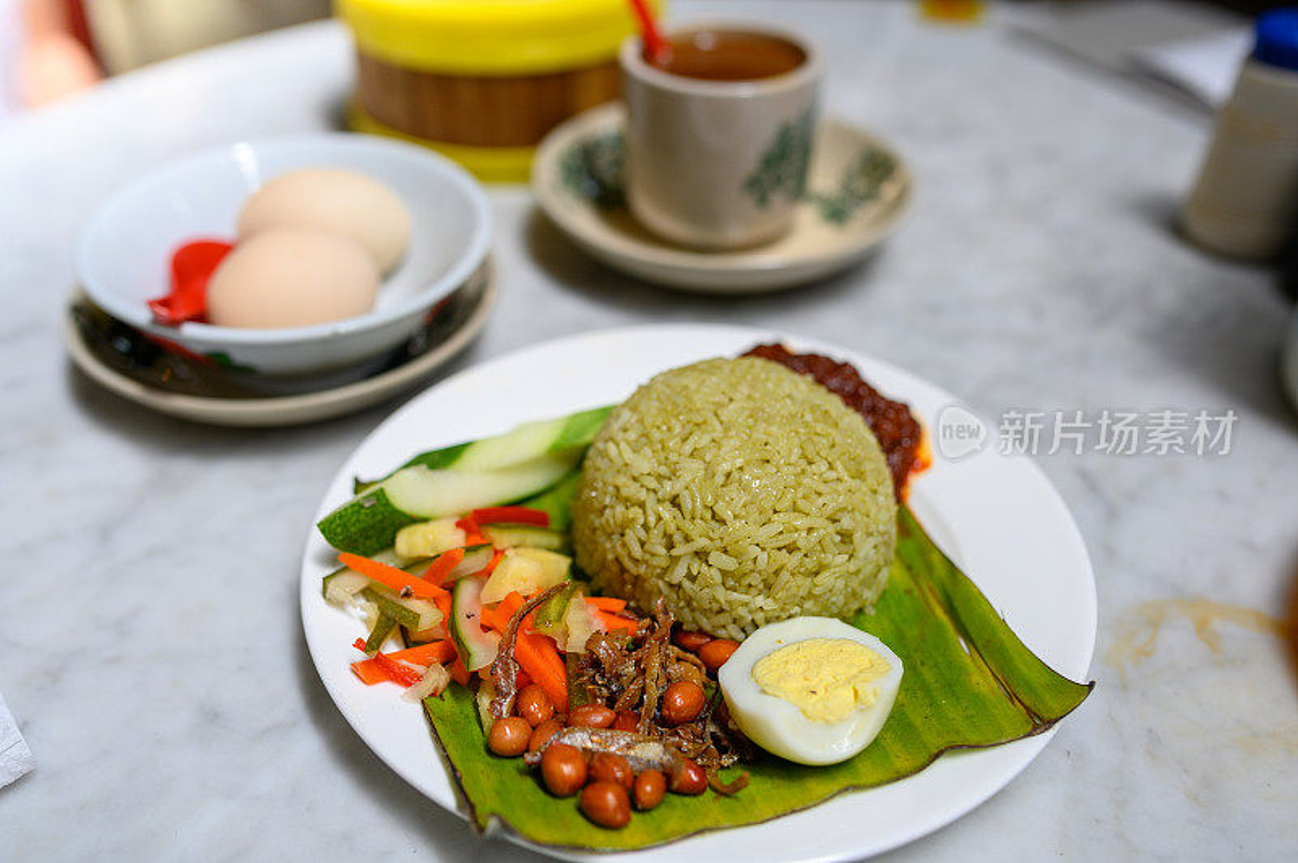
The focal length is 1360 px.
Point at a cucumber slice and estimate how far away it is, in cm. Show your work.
Pixel: (510, 445)
Opposite edges: (354, 484), (607, 416)
Size in pixels = √((607 - 354)² + (484 - 416)²) = 262 px
Actual size ≈ 8.0 cm
Depth = focal length × actual size / size in pixels = 1360 × 8.0 / 262 = 41.5 cm
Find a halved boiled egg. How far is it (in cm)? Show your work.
Pixel: (812, 688)
Opposite edges: (721, 688), (896, 688)
Size in pixels = 896 - 721 = 175 px
Actual size ≈ 4.5 cm
Depth = focal length × actual size / size in pixels = 1360 × 4.5 / 175 = 35.0 cm
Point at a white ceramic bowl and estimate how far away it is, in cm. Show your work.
Pixel: (216, 208)
Opposite edges: (77, 253), (489, 234)
Size in pixels = √((489 - 77)² + (253 - 234)²) = 412 px
Actual size ≈ 15.3 cm
Depth = focal length × actual size / size in pixels = 1360 × 15.3 / 412 = 50.5 cm
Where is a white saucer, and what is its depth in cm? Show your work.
Pixel: (296, 401)
Opposite edges: (94, 382), (481, 330)
Size in pixels = √((481 - 94)² + (382 - 330)²) = 390 px
Actual size ≈ 12.8 cm
Depth = focal length × actual size / size in pixels = 1360 × 12.8 / 390 = 44.6 cm
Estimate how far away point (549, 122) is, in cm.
61.0
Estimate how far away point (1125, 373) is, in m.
0.514
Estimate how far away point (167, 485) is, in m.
0.448
